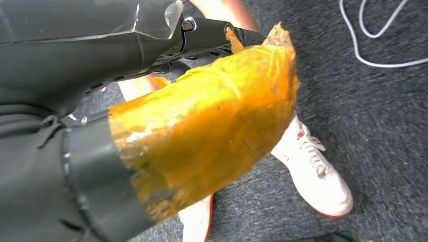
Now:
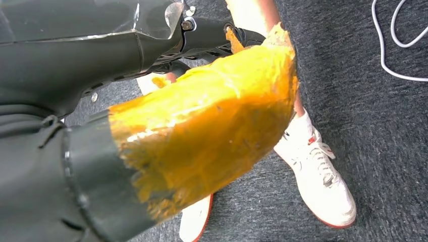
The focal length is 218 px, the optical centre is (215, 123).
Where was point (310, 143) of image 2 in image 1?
[299, 138]
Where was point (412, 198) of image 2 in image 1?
[403, 179]
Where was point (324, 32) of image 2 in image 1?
[299, 31]
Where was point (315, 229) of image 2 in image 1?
[316, 223]
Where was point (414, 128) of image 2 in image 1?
[395, 112]
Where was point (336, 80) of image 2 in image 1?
[317, 76]
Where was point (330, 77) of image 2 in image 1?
[311, 73]
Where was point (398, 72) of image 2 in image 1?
[373, 61]
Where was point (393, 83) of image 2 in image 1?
[370, 72]
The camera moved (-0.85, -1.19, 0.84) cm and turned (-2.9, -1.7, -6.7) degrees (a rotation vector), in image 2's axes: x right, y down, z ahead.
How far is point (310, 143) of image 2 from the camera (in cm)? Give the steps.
Same point in image 1: (299, 138)
Lens distortion: small
With the camera's turn undone = (299, 138) rotated by (2.9, 1.7, 6.7) degrees = (304, 137)
Parallax in x = 304 - 310 = -6 px, too small to triangulate
Depth by eye ≈ 45.3 cm
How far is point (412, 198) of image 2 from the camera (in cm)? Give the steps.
Same point in image 1: (403, 179)
Lens distortion: small
With the camera's turn undone = (403, 179) rotated by (2.9, 1.7, 6.7) degrees = (404, 191)
Parallax in x = 404 - 412 = -8 px, too small to triangulate
Depth by eye ≈ 44.2 cm
